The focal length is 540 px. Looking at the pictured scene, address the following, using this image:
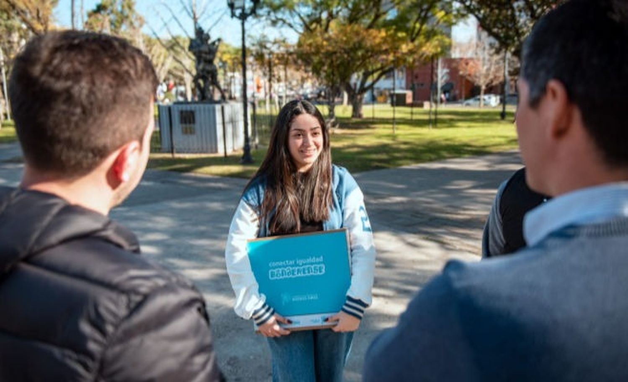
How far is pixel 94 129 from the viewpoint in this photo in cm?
122

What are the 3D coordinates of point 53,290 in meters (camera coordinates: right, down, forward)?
(-0.53, 0.20, 1.09)

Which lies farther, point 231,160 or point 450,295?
point 231,160

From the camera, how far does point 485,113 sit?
39188mm

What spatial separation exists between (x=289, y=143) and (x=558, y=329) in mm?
2054

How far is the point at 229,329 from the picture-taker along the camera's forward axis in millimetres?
4266

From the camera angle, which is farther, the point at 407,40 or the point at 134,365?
the point at 407,40

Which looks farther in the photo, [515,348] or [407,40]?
[407,40]

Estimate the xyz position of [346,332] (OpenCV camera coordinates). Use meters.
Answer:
(0.16, 0.70, 2.68)

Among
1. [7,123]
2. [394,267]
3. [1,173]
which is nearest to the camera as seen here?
[394,267]

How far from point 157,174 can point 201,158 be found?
2664 mm

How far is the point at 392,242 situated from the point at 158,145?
1405cm

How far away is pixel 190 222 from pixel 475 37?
68438 mm

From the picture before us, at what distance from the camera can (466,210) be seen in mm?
8242

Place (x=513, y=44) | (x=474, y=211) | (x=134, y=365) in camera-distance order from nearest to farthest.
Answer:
(x=134, y=365)
(x=474, y=211)
(x=513, y=44)

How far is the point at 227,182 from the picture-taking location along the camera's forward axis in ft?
36.1

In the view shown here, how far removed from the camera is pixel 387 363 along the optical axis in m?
0.99

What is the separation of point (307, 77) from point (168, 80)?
5177 centimetres

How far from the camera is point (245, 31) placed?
14078 mm

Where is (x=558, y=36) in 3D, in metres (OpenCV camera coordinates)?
(0.44, -0.28, 0.97)

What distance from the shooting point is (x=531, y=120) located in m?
1.04

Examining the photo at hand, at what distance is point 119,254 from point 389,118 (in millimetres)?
33442

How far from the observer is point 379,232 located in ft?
22.9
